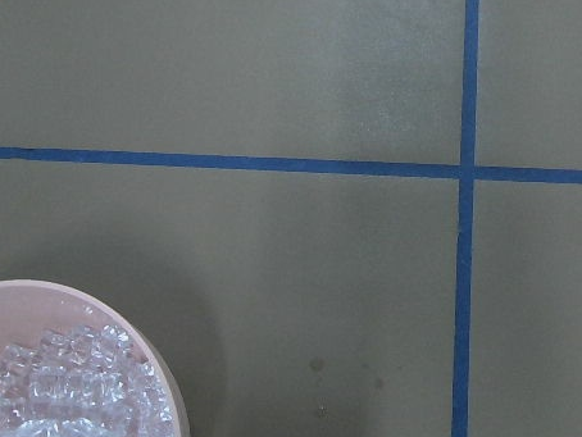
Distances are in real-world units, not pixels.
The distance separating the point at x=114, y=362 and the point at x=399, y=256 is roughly twenty centimetres.
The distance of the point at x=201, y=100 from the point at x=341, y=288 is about eighteen centimetres.
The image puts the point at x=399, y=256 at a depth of forty-one centimetres.
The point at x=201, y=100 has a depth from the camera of forty-six centimetres.
